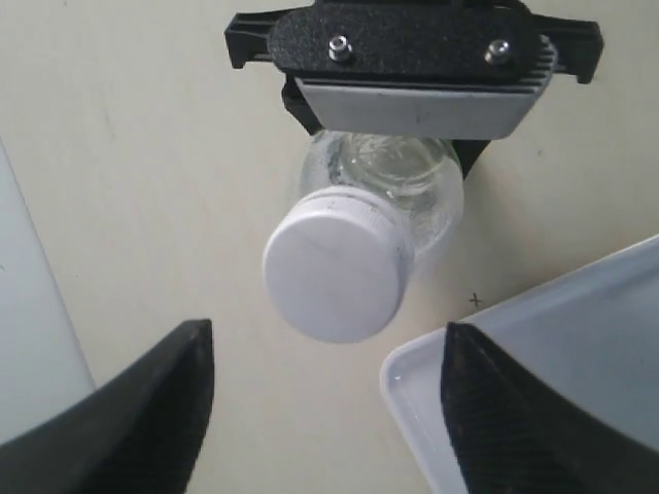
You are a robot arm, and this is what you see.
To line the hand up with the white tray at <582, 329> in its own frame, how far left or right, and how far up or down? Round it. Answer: 16 cm to the right; 10 cm down.
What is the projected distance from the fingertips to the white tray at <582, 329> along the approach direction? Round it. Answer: 18 cm.
